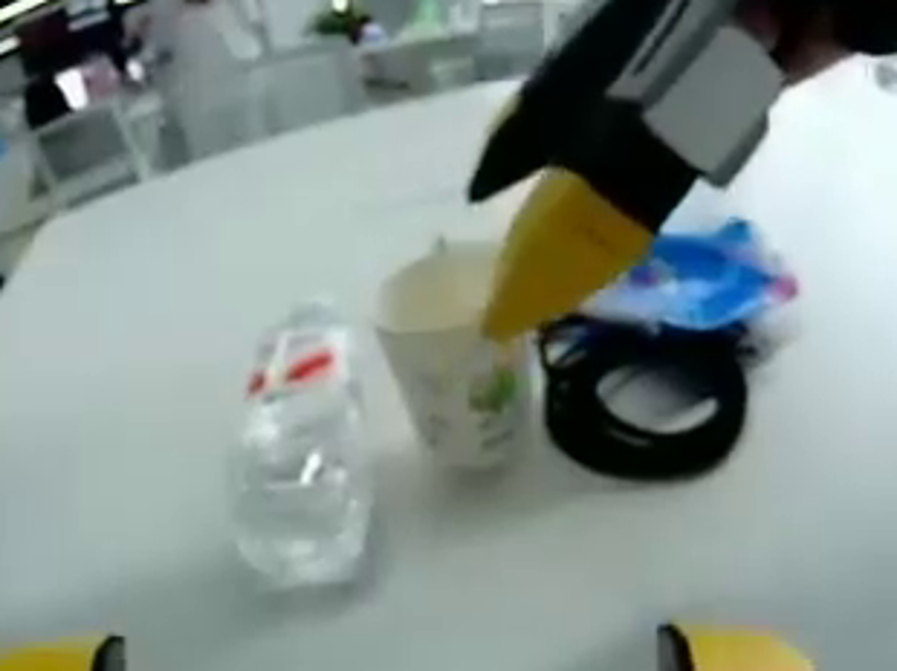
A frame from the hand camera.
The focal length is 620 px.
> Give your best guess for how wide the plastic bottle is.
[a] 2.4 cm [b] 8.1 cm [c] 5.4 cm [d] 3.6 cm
c
